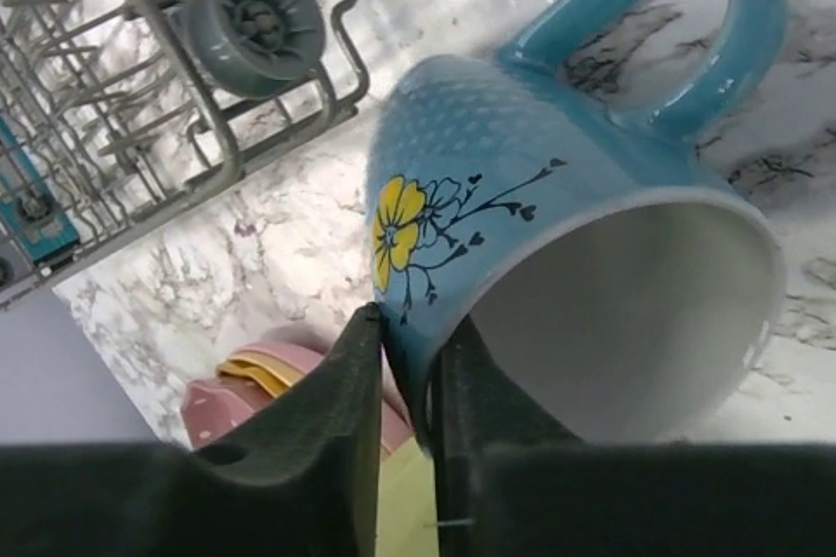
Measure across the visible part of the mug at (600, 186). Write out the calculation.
Real size ≈ 7.8 cm
Edges: (368, 192), (727, 184)
Size in pixels = √((727 − 368)² + (192 − 184)²) = 359 px
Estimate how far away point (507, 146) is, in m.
0.135
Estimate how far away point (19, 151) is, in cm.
58.4
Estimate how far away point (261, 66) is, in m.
0.153
